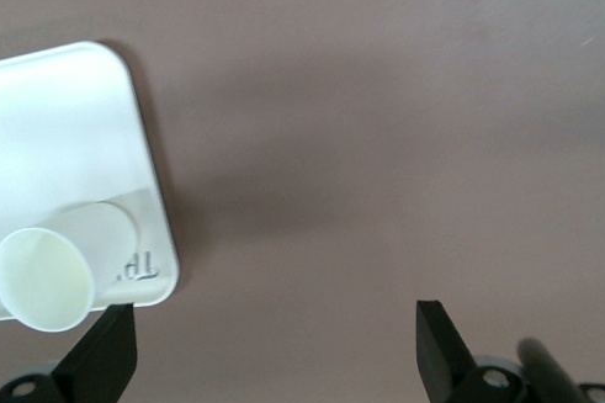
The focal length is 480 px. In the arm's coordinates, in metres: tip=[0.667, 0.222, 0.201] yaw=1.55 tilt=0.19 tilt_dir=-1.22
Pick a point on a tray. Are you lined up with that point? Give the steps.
Tray: pixel (21, 134)
Spot straight below the gripper: (338, 166)
Error right in the picture ≈ -0.264 m
Error up in the picture ≈ 0.021 m
Picture right, in the arm's axes = (cos(yaw), sin(yaw)) = (cos(1.55), sin(1.55)) = (0.021, 1.000)
Picture up, in the arm's axes = (-sin(yaw), cos(yaw)) = (-1.000, 0.021)
Move = error right · picture right + error up · picture up = -0.264 · (0.021, 1.000) + 0.021 · (-1.000, 0.021) = (-0.027, -0.264) m
Goal = tip + move = (0.667, 0.222) + (-0.027, -0.264) = (0.640, -0.042) m
Distance to move = √((-0.027)² + (-0.264)²) = 0.265 m
Lined up (within 0.02 m)? 0.265 ≥ 0.02, so no
